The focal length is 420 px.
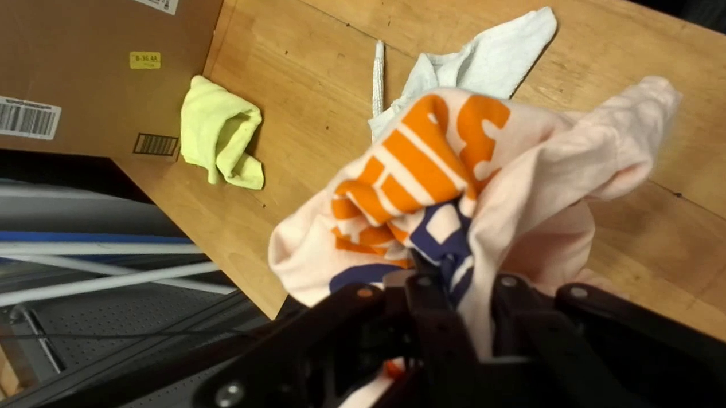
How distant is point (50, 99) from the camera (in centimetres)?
59.0

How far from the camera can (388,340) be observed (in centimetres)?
12.1

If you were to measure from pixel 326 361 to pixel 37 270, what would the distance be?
1381 millimetres

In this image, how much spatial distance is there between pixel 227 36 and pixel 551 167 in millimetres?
717

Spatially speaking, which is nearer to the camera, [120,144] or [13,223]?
[120,144]

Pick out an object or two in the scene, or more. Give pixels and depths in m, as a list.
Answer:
- cardboard box (107, 73): 0.631 m

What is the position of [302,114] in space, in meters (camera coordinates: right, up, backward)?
(-0.093, 0.138, -0.650)

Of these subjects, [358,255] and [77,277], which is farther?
[77,277]

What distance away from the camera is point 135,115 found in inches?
27.42

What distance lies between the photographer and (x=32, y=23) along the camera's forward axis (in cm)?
53.0

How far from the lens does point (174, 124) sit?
30.06 inches

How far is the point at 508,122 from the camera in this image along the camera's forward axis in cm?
15.0

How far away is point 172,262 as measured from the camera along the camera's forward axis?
138.9 cm

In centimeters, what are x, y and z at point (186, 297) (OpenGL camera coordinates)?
(-55.9, -29.8, -133.6)

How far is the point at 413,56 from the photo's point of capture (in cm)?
55.4

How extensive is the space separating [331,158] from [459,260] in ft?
1.64

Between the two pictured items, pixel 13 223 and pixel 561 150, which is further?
pixel 13 223

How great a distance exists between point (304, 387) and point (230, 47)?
0.74m
